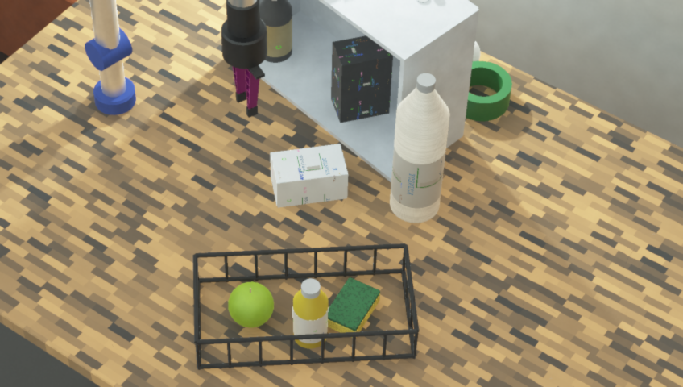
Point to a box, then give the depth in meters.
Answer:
(360, 79), 2.661 meters

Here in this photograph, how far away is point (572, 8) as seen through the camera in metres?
2.997

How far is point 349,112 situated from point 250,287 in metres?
0.458

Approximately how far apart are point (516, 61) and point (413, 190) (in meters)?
0.761

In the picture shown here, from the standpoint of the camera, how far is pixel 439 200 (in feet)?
8.512

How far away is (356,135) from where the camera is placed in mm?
2716

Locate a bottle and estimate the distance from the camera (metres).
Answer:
(419, 152), 2.457 metres

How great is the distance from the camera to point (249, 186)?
264.2cm

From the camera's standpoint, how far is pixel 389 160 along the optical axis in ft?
8.786

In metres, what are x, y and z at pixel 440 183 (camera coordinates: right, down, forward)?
(0.170, -0.017, 2.551)

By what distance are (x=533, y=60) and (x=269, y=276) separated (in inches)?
37.17

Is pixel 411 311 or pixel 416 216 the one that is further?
pixel 416 216

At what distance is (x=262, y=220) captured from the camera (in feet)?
8.507

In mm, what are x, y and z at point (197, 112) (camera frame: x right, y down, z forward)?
(-267, -150, 2756)

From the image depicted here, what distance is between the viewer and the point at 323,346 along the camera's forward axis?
7.761 feet

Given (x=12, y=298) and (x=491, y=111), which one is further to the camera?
(x=491, y=111)

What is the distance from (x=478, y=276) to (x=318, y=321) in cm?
31.9

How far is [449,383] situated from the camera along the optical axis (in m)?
2.384
